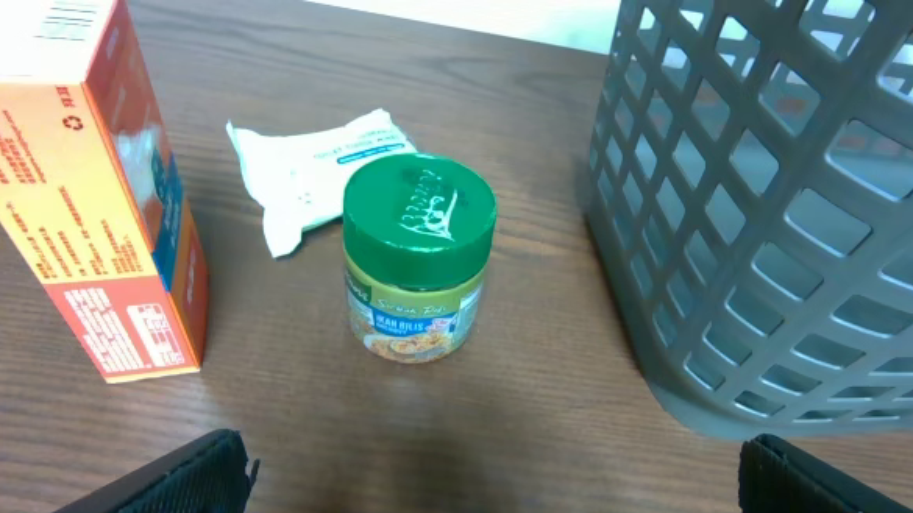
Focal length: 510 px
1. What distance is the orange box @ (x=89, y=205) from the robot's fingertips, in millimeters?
Around 155 millimeters to the orange box @ (x=89, y=205).
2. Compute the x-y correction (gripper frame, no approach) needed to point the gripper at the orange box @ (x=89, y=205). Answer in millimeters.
Go 129 millimeters to the left and 24 millimeters up.
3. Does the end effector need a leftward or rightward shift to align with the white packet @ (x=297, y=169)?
Pretty sure it's left.
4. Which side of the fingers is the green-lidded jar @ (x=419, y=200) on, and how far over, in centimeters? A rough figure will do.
My estimate is 3 centimeters to the left.
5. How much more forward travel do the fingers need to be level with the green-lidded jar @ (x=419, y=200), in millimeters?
Around 137 millimeters to go.
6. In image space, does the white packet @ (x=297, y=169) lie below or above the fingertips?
In the image, the white packet @ (x=297, y=169) is above the fingertips.
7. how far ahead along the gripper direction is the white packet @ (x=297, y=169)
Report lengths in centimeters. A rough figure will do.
Around 22 centimeters forward.
